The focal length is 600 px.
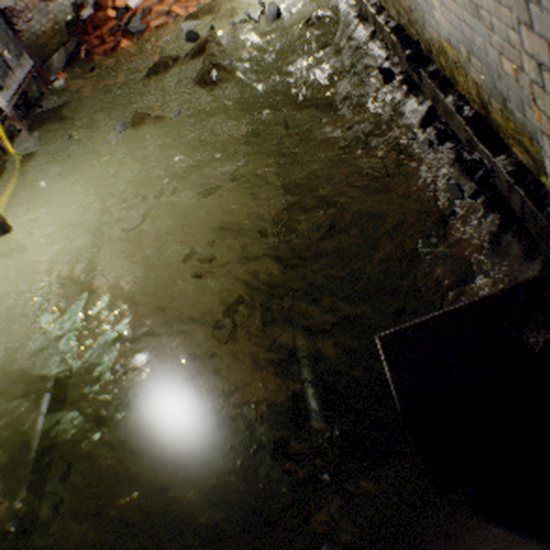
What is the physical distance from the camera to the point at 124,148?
6000 millimetres

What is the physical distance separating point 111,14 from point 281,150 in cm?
486

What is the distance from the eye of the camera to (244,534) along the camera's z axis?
3038 millimetres

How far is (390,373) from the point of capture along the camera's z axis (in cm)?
217

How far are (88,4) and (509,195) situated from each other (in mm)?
7774

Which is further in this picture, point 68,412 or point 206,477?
point 68,412

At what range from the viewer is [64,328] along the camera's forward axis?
14.9ft

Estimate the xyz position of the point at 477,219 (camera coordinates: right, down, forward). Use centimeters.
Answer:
(108, -31, 315)

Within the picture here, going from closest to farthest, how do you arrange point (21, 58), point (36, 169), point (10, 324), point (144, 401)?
point (144, 401) → point (10, 324) → point (36, 169) → point (21, 58)

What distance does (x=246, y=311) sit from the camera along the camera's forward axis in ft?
13.1

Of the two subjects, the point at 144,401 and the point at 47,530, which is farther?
the point at 144,401

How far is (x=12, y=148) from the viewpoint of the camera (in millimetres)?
6750

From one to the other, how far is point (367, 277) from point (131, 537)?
181 cm

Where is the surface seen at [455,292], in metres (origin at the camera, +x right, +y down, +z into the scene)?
(0.92, 0.07, 3.08)

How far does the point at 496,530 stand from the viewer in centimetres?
214

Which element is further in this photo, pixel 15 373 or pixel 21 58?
pixel 21 58

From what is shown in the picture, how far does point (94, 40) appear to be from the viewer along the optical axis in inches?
329

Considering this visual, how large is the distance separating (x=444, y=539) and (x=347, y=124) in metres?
3.28

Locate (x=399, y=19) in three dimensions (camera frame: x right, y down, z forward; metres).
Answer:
(0.99, -2.03, 4.45)

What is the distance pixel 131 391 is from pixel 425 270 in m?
2.00

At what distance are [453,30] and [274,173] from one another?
2.13 metres

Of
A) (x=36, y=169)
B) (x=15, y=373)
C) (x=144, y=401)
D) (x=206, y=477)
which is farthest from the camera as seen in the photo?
(x=36, y=169)

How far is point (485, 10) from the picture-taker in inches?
93.5
